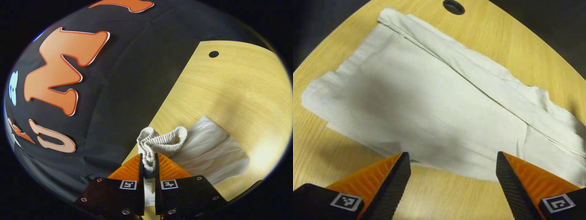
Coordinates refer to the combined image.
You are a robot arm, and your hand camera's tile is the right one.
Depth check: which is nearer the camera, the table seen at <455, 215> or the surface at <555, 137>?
The table seen at <455, 215> is nearer the lens.
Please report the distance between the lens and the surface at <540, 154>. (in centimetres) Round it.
About 35 centimetres from the camera.
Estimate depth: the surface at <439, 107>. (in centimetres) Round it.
29 centimetres from the camera.
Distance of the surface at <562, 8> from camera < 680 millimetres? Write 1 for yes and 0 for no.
1
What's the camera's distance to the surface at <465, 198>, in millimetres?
I'd say 257 millimetres.
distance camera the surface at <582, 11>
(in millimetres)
I'd say 319 millimetres.
